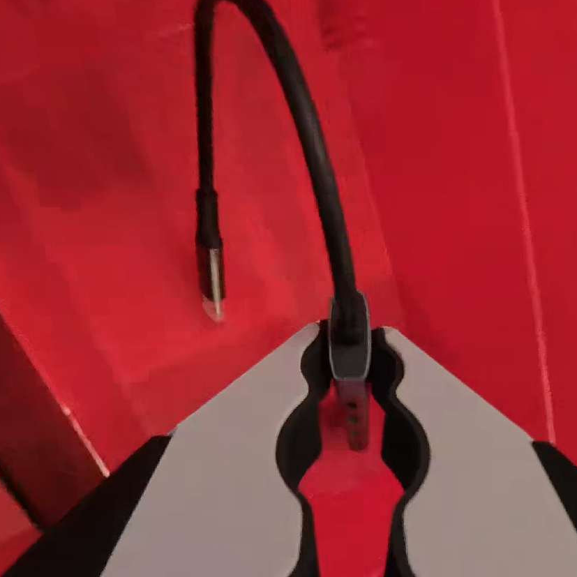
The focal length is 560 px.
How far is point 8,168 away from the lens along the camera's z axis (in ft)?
0.602

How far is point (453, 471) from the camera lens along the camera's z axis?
0.269 feet

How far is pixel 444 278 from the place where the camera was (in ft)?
0.645

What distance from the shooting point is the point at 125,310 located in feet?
0.659

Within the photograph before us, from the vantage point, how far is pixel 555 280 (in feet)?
0.496

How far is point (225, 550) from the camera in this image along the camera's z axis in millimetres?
71

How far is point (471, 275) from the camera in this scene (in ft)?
0.599

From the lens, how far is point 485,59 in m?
0.149
